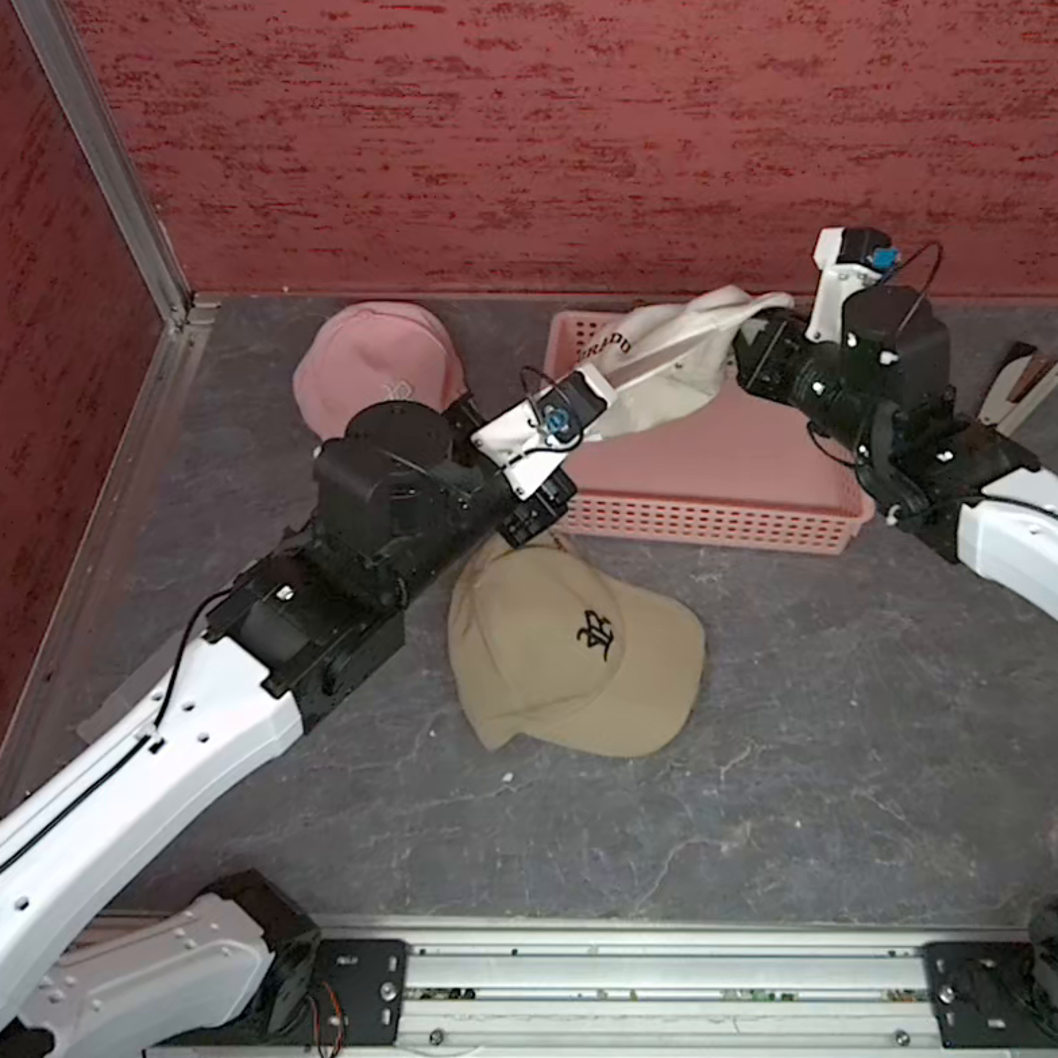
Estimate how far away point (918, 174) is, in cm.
112.6
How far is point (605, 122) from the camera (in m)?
1.067
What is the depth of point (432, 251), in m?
1.218
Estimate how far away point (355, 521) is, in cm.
51.0
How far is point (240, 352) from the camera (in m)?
1.188
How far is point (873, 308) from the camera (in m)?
0.635
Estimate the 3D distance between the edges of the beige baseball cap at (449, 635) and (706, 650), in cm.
23.9
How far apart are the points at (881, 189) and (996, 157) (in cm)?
12.8
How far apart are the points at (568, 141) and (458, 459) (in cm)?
57.5
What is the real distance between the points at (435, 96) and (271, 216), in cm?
27.7
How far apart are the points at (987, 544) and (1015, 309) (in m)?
0.742
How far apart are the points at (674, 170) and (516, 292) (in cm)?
28.6
